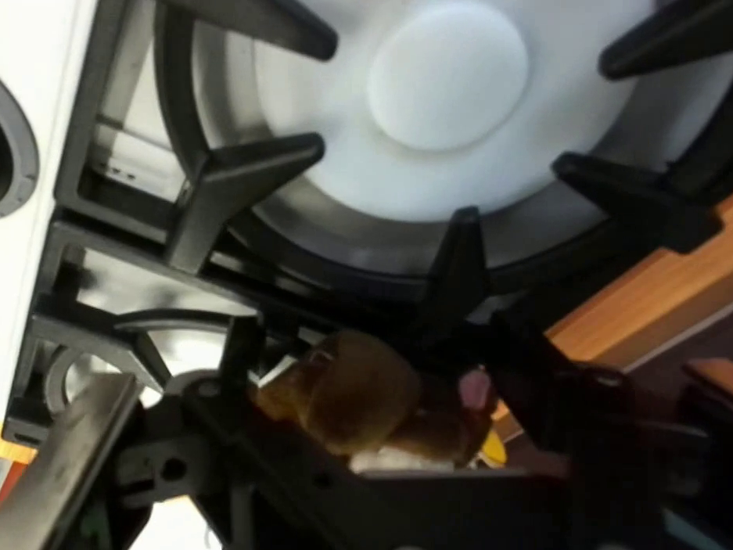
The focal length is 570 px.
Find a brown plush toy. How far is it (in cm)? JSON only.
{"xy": [373, 408], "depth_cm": 14.4}
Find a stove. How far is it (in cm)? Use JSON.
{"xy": [154, 169], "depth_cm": 14.6}
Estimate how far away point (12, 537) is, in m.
0.079
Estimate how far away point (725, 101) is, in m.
0.106
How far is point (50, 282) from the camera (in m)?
0.165
